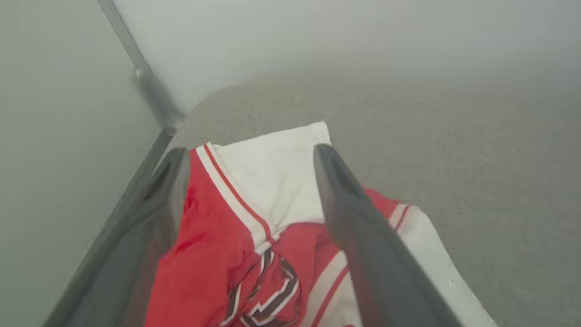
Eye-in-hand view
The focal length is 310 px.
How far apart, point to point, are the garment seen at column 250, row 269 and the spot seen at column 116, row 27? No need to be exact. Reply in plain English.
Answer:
Somewhere around 56 cm.
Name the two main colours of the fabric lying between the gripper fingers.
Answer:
Red and white
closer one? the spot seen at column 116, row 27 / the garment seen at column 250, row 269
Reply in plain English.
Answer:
The garment is closer to the camera.
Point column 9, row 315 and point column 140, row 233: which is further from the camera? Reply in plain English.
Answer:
That would be point column 9, row 315.
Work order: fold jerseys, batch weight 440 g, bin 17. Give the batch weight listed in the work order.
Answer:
440 g
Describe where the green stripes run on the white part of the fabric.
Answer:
The stripes on the white part of the fabric are red, not green.
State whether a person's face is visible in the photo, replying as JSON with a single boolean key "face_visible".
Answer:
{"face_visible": false}
